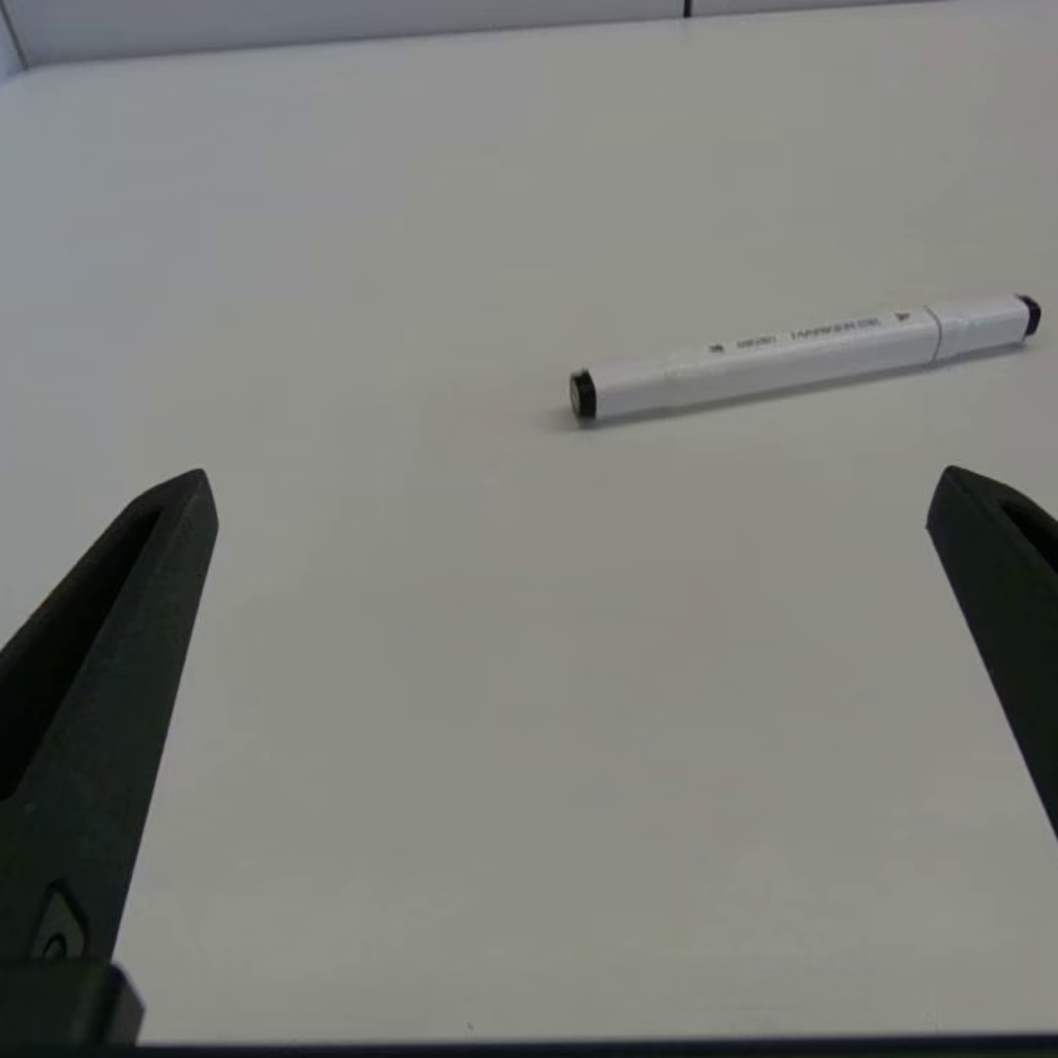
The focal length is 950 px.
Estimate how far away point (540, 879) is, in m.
0.187
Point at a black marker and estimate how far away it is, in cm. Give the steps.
Pixel: (804, 354)
Endpoints: (570, 400), (1041, 315)
Span in pixels = sqrt((1041 - 570)^2 + (400 - 315)^2) = 479 px
True span: about 15.6 cm
Depth = focal length * true span / span in pixels = 950 * 15.6 / 479 = 30.9 cm
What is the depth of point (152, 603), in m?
0.098
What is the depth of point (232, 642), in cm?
23.8
